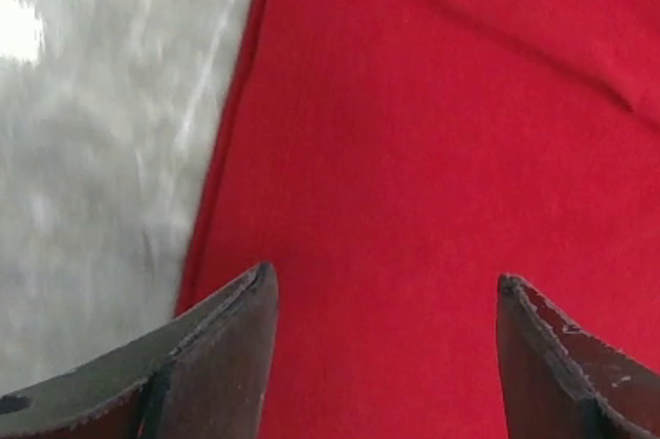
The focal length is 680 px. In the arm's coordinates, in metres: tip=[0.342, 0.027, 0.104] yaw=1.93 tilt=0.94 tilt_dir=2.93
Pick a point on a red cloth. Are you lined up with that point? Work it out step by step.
Red cloth: pixel (493, 80)
Going straight down, the gripper lands at: (230, 230)
Offset right in the picture: about 0.111 m
Offset up in the picture: about 0.053 m
Picture right, in the arm's axes = (cos(yaw), sin(yaw)) = (cos(1.93), sin(1.93)) = (-0.352, 0.936)
Picture up, in the arm's axes = (-sin(yaw), cos(yaw)) = (-0.936, -0.352)
Move = offset right * picture right + offset up * picture up = 0.111 * (-0.352, 0.936) + 0.053 * (-0.936, -0.352) = (-0.089, 0.085) m
New position = tip + move = (0.342, 0.027) + (-0.089, 0.085) = (0.253, 0.112) m
Length of the move = sqrt((-0.089)^2 + 0.085^2) = 0.123 m
Lined up (within 0.02 m)? 0.123 >= 0.02, so no
